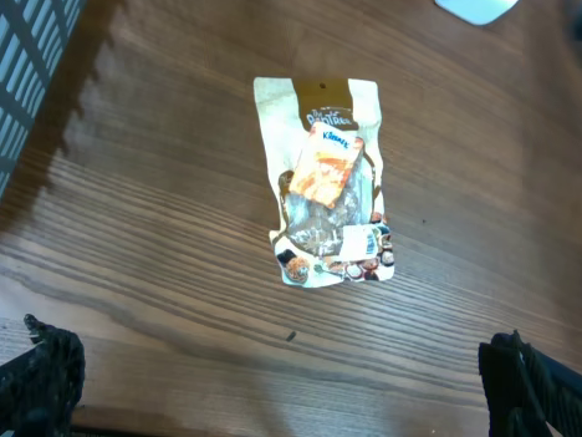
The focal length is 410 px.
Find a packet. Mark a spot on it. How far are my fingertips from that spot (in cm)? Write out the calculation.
Where the fingertips would meet: at (281, 356), depth: about 9.5 cm
Packet: at (317, 113), depth: about 42.5 cm
Forward = object depth - fingertip depth = 42.5 - 9.5 = 33.0 cm
Right of the fingertips: about 3.5 cm
Down from the fingertips: about -13.9 cm
Straight-line distance = sqrt(forward^2 + right^2 + down^2) = sqrt(33.0^2 + 3.5^2 + (-13.9)^2) = 36.0 cm
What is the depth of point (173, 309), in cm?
40.3
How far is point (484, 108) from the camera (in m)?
0.531
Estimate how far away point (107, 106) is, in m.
0.380
